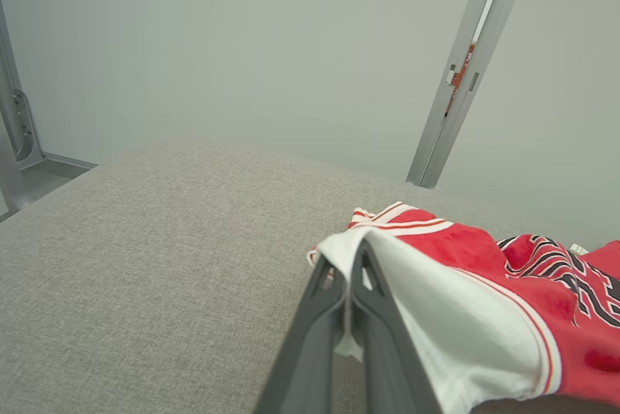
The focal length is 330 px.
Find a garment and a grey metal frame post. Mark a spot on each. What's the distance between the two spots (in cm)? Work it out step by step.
Garment: pixel (517, 351), depth ~ 13.7 cm
Grey metal frame post: pixel (446, 119), depth ~ 69.9 cm
Difference in the image plane ~ 33.0 cm
Depth difference = 69.9 - 13.7 = 56.2 cm
Total distance = sqrt(difference in the image plane**2 + depth difference**2) = sqrt(33.0**2 + 56.2**2) = 65.2 cm
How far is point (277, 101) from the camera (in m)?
0.720
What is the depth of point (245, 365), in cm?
19.5
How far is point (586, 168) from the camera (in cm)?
71.4
